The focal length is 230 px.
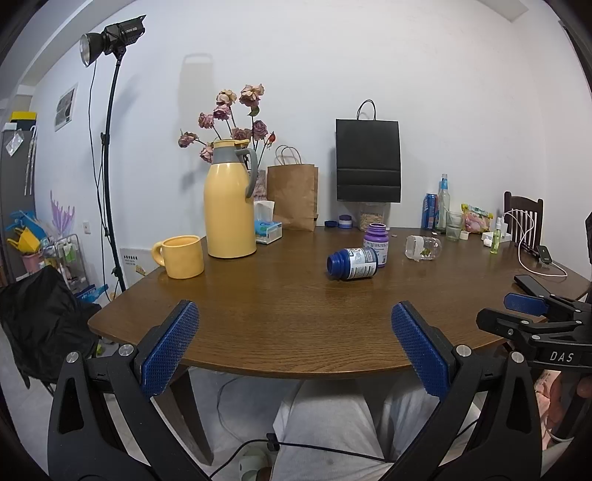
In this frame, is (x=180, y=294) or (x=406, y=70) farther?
(x=406, y=70)

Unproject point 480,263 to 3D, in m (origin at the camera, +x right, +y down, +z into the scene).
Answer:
(0.561, 0.081, 0.516)

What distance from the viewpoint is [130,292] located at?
14.73 inches

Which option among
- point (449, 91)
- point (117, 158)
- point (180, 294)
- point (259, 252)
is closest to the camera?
point (180, 294)

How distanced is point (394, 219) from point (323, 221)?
0.334 metres

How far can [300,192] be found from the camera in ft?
2.924

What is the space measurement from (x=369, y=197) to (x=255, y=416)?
39.22 inches

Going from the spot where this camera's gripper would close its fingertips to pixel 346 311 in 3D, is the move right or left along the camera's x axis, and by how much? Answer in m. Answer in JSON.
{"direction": "right", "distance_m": 0.084}

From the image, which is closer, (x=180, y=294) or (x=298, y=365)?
(x=298, y=365)

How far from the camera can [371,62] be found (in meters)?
0.780

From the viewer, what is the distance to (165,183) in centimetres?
100.0

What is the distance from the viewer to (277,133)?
910 mm

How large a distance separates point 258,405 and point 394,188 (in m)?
1.049

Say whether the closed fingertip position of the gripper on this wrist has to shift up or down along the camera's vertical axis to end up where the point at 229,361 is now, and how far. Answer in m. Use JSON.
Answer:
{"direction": "down", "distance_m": 0.118}

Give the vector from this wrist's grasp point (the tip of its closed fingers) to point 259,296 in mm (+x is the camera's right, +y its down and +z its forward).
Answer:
(-62, 74, 268)

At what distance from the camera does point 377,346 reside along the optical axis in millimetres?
261

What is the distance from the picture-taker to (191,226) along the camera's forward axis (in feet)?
3.432

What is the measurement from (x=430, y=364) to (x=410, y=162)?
3.373 feet

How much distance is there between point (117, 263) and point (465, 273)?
48.62 inches

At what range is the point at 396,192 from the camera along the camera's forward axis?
0.800 metres

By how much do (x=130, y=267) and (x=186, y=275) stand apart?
1046mm

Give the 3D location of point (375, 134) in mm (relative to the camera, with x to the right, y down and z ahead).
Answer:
(308, -386, 767)

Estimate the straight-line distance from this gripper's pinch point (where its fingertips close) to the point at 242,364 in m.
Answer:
0.171

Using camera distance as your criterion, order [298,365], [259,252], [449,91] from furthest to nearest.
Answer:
[449,91]
[259,252]
[298,365]

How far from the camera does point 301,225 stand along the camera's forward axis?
0.897 metres

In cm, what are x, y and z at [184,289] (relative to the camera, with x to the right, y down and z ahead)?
(-22.1, 10.6, 41.1)

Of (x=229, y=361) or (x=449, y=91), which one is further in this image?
(x=449, y=91)
